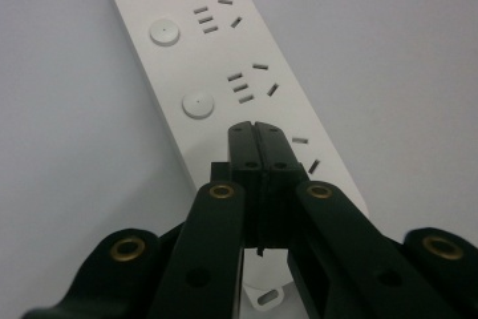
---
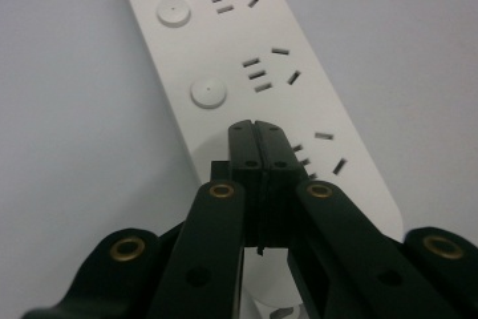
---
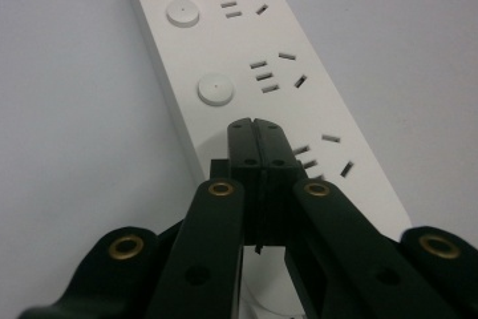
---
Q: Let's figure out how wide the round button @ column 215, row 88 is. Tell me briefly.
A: The width of the round button @ column 215, row 88 is 0.015 m.
